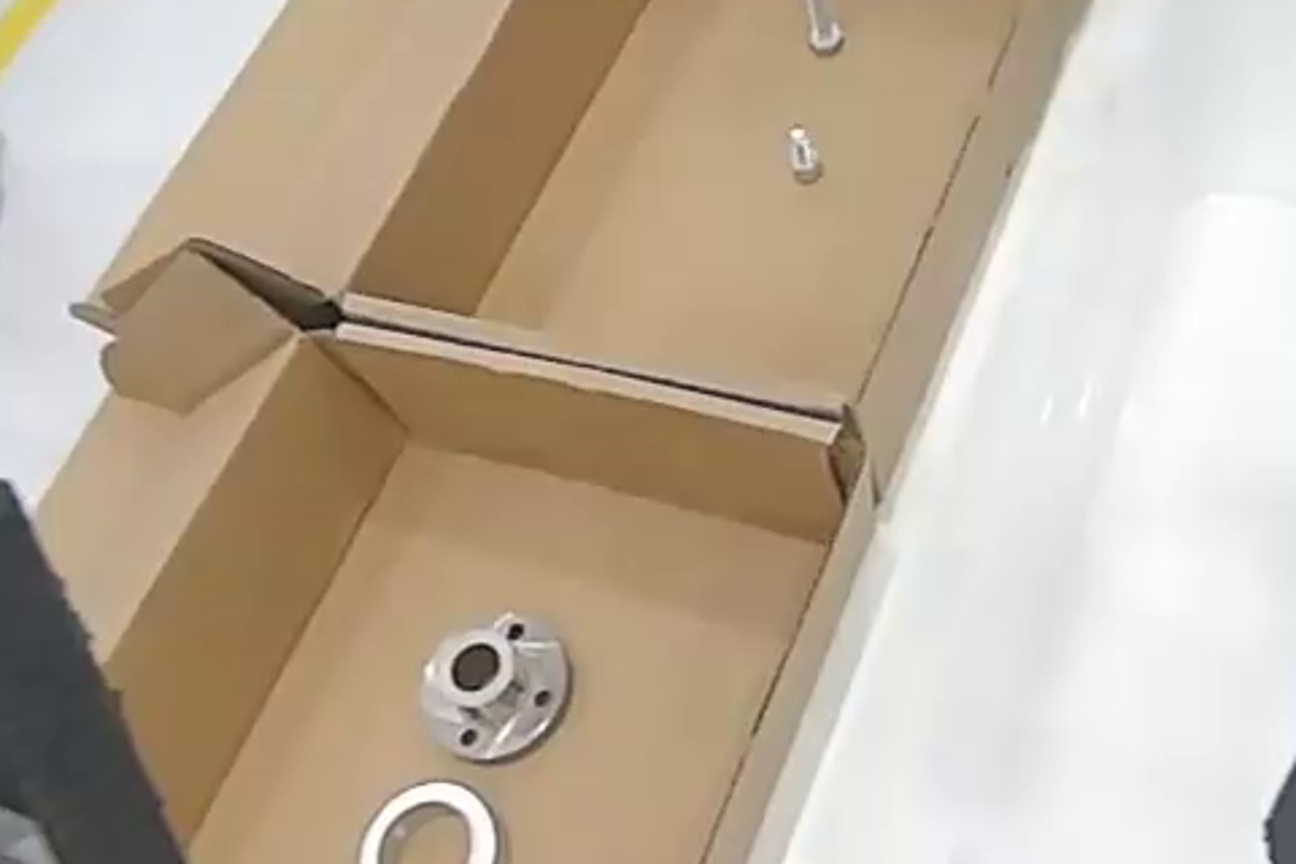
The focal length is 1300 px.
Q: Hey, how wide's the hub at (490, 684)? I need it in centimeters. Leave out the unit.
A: 5.6
